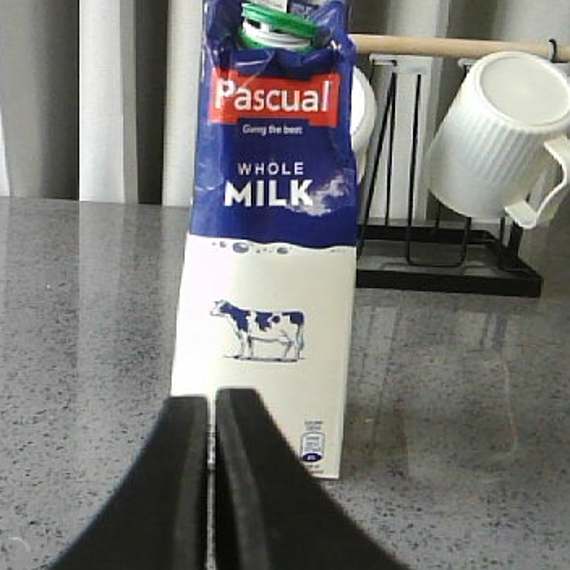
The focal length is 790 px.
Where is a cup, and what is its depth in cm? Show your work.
Location: (510, 115)
Edge pixels: (478, 218), (554, 67)
Apparent span = √((554 − 478)² + (218 − 67)²) = 169 px
Physical span ≈ 11.4 cm
Depth = focal length × physical span / apparent span = 790 × 11.4 / 169 = 53.3 cm
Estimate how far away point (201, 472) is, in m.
0.093
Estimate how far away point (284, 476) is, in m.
0.087
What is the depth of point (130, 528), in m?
0.078
